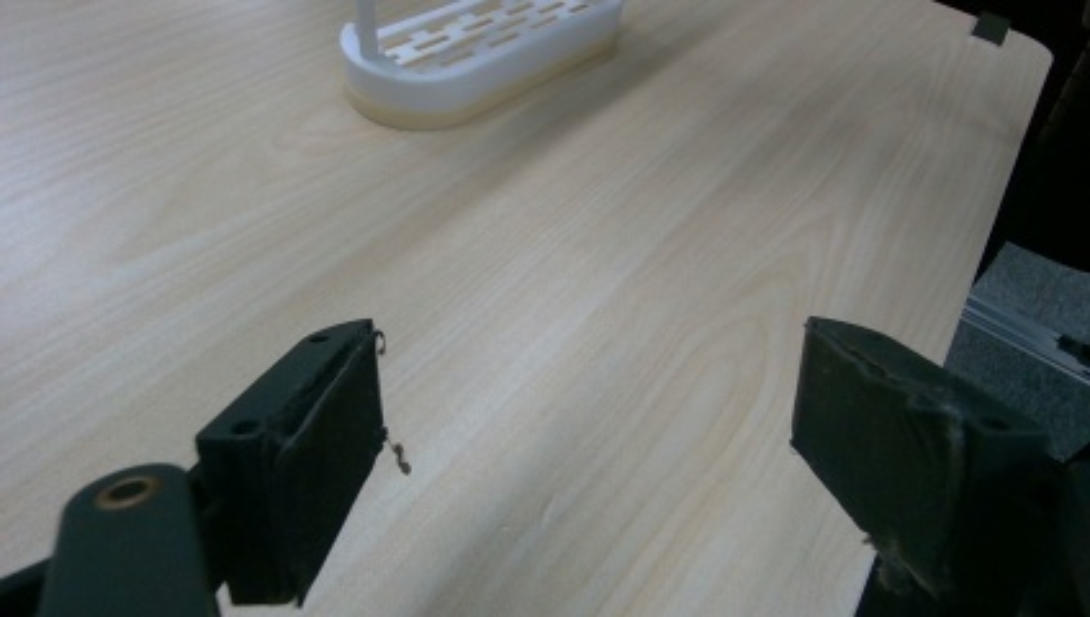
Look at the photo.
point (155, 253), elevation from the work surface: 0 inches
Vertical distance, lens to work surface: 6 inches
